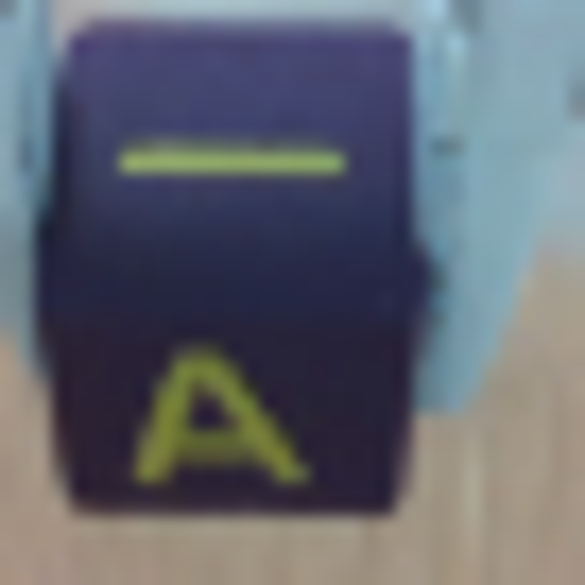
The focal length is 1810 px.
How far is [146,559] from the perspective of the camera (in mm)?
284

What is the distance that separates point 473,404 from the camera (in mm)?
319

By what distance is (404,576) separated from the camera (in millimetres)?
292

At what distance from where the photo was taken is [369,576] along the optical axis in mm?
290

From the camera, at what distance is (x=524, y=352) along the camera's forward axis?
330mm
